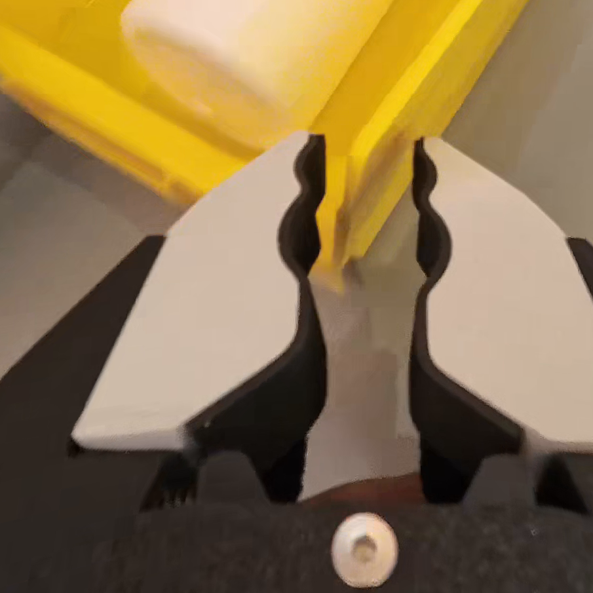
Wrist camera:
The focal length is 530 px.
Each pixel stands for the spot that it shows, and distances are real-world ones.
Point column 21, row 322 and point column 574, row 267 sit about 199 mm from each other.
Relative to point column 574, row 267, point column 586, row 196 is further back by 104 mm.
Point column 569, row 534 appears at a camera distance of 53 mm.
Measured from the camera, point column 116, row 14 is 246 mm away.
